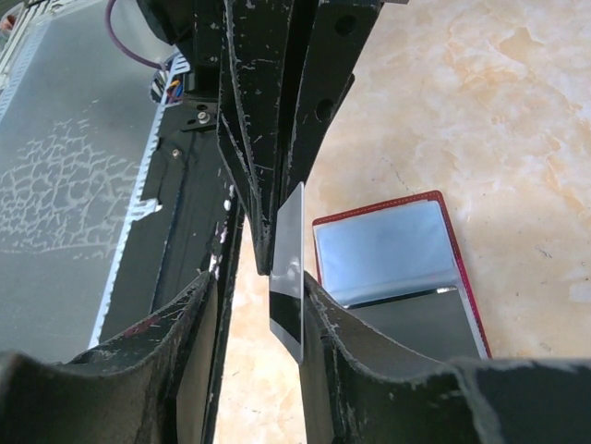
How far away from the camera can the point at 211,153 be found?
0.424 metres

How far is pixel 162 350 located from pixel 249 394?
245mm

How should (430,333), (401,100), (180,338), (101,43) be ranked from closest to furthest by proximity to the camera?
(180,338) < (430,333) < (401,100) < (101,43)

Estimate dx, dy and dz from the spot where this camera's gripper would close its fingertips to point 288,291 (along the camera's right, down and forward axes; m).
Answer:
(0.012, 0.007, 0.015)

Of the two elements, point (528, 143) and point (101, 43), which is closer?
point (528, 143)

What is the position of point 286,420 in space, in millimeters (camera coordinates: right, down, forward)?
(-7, 140, 280)

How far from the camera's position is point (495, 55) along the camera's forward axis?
1.176 ft

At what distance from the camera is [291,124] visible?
16.1cm

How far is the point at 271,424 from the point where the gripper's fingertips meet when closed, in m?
0.182

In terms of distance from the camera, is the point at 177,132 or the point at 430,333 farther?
the point at 177,132

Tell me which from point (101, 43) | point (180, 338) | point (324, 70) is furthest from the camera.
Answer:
point (101, 43)

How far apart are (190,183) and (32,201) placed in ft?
0.799

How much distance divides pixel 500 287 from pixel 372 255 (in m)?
0.085

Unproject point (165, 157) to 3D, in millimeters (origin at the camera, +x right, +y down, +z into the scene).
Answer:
(-146, -72, 438)

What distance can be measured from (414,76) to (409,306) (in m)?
0.222

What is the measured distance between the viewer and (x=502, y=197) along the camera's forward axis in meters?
0.301

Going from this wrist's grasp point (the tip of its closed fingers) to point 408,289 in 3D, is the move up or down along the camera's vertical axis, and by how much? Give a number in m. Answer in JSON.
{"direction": "down", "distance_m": 0.025}

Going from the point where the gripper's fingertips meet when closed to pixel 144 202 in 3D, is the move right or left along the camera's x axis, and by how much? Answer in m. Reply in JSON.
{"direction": "left", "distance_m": 0.148}

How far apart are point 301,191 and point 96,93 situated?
1.679 ft

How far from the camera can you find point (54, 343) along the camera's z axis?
14.70 inches

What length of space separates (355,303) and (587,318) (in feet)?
0.454

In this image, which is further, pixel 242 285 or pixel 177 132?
pixel 177 132

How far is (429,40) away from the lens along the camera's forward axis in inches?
15.43

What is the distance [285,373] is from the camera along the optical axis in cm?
29.6

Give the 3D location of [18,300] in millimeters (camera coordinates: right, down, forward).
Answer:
(-309, 87, 419)

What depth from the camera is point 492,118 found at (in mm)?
332

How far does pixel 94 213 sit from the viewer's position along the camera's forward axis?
43.9 cm
